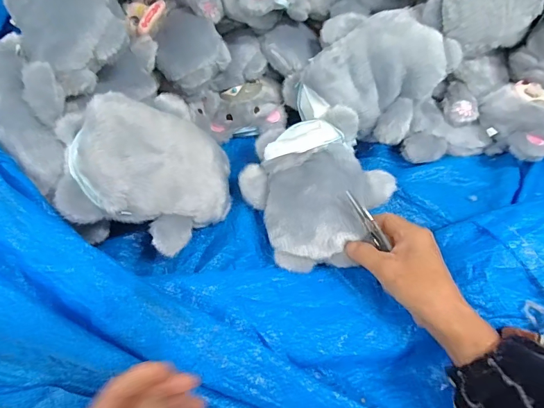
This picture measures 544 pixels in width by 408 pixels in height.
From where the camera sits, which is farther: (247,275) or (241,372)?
(247,275)

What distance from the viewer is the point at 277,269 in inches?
15.81

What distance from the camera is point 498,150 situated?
504 mm

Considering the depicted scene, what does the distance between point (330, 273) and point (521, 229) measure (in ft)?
0.603

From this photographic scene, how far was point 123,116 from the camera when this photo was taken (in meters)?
0.367

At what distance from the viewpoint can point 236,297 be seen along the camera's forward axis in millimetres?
377

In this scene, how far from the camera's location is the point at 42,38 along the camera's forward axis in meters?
0.381

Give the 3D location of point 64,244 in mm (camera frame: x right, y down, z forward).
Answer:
(-176, 35, 321)

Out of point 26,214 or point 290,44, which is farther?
point 290,44

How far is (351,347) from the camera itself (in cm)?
36.5

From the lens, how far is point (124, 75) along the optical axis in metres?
0.429

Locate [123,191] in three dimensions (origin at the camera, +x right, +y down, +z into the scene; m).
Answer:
(-0.137, -0.012, 0.350)

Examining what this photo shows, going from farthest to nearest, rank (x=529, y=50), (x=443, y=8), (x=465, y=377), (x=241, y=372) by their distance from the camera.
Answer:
(x=529, y=50) → (x=443, y=8) → (x=241, y=372) → (x=465, y=377)

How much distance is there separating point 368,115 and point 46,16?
0.362m

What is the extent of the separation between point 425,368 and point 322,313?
112mm

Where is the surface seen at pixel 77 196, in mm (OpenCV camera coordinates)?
(-177, -7, 344)

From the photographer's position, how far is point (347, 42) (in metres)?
0.477

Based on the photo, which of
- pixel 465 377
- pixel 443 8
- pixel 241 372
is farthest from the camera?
pixel 443 8

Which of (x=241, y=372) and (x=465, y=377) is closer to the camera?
(x=465, y=377)

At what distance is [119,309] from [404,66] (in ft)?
1.310

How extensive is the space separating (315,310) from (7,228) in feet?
0.954

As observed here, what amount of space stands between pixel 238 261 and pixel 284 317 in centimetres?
7.9

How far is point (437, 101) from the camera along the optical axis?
0.520m
